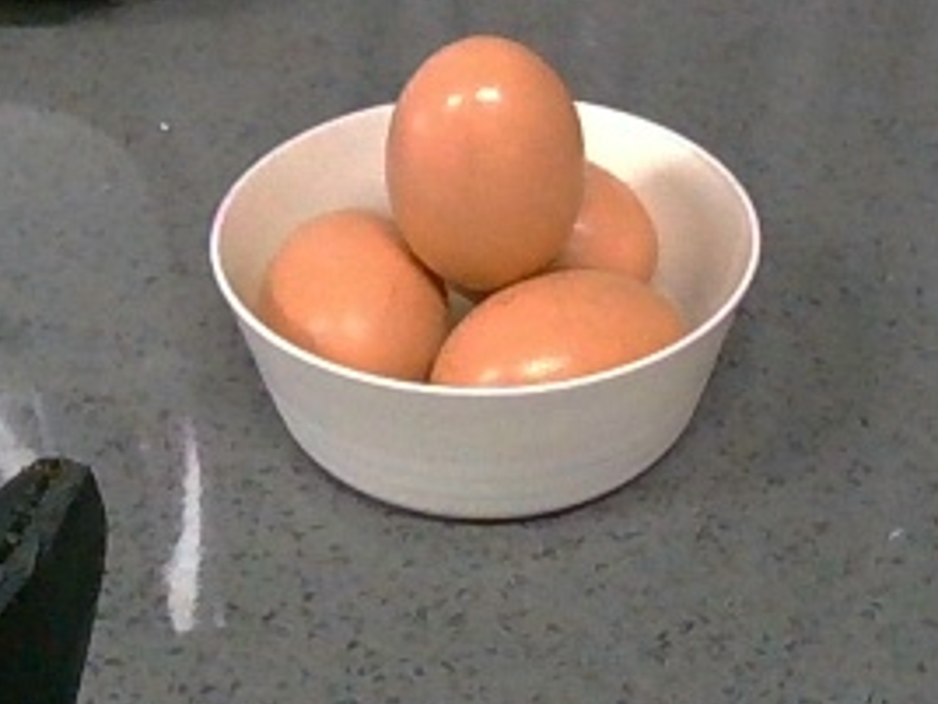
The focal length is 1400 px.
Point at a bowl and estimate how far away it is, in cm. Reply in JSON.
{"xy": [435, 450], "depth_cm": 27.0}
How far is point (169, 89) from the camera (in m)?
0.462
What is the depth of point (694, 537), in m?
0.287
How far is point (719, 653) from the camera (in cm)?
26.1
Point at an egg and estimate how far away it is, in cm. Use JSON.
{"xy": [481, 141], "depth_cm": 28.6}
